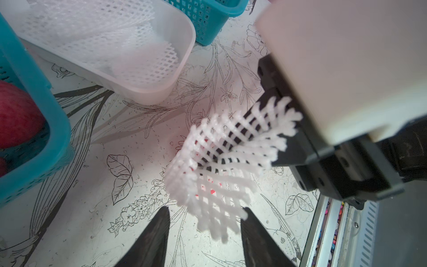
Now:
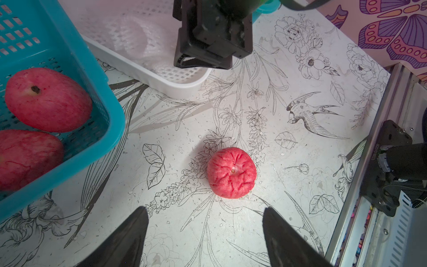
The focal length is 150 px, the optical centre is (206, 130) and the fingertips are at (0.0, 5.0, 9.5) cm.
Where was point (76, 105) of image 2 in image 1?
[19, 116]
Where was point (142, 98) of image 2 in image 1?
[107, 105]
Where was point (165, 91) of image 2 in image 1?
[131, 96]
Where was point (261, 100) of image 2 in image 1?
[235, 103]
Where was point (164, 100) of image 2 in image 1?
[132, 106]
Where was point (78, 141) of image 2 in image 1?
[28, 156]
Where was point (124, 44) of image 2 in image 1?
[79, 47]
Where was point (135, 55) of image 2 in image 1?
[92, 59]
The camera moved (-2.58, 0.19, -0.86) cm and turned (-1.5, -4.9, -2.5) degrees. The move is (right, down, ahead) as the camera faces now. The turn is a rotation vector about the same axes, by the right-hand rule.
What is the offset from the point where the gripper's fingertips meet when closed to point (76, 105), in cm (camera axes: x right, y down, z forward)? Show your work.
Match in image 1: (19, 116)
Lens distortion: small
Corrected for the turn = (19, 116) rotated by (1.5, 4.9, 2.5) degrees = (49, 106)
Parallax in x = 49 - 76 = -27 px
Pixels from centre = 49 - 206 = -157 px
Depth = (focal length × move right - pixels from centre × move ahead) / parallax = (150 × (-2.58) - (-157) × (-0.86)) / (-27) = (-387 - 135.02) / (-27) = -522.02 / (-27) = 19.3 cm
Right of the camera ≈ -16.8 cm
Down from the camera ≈ -3.0 cm
Offset = (right, down, depth) - fingertips = (-16.8, -3.0, 19.3) - (0.0, 5.0, 9.5) = (-16.8, -8.0, 9.8) cm
Between the fingers? no
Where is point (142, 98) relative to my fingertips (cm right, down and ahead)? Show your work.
Match in image 1: (107, 105)
Lens distortion: small
Corrected for the turn = (107, 105) rotated by (1.5, 4.9, 2.5) degrees = (125, 98)
Parallax in x = 125 - 142 = -17 px
Pixels from centre = 125 - 206 = -81 px
Depth = (focal length × move right - pixels from centre × move ahead) / parallax = (150 × (-2.58) - (-81) × (-0.86)) / (-17) = (-387 - 69.66) / (-17) = -456.66 / (-17) = 26.9 cm
Right of the camera ≈ -11.4 cm
Down from the camera ≈ -5.5 cm
Offset = (right, down, depth) - fingertips = (-11.4, -5.5, 26.9) - (0.0, 5.0, 9.5) = (-11.4, -10.5, 17.4) cm
Between the fingers? no
